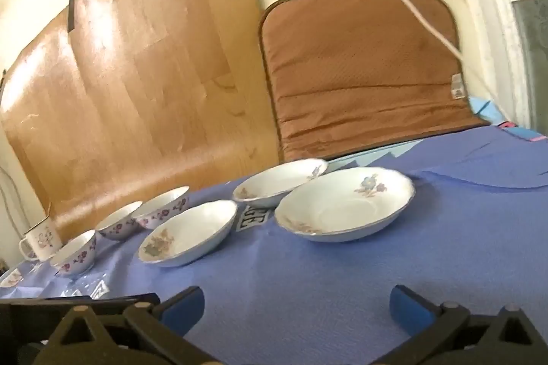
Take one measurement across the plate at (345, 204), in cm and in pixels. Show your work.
True size: about 11.3 cm
Edge pixels: (282, 227), (412, 182)
Size in the image = sqrt((412 - 282)^2 + (227 - 182)^2) = 138 px
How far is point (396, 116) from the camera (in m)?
0.465
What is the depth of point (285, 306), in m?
0.171
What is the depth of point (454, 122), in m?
0.422
